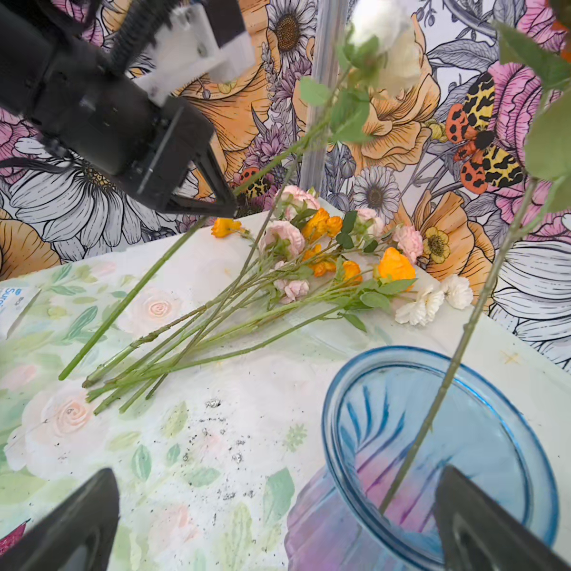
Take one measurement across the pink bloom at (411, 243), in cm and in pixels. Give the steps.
Real size ≈ 6.3 cm
Edge pixels: (396, 227), (422, 254)
Size in the image = sqrt((422 - 396)^2 + (254 - 227)^2) = 37 px
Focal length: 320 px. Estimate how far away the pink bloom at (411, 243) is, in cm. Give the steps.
Distance = focal length * real size / size in the image = 320 * 6.3 / 37 = 54.5 cm
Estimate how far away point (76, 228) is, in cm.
59.8
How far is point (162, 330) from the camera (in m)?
0.42
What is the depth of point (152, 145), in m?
0.21
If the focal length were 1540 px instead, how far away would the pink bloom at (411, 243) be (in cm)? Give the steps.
Distance = focal length * real size / size in the image = 1540 * 6.3 / 37 = 262.2 cm
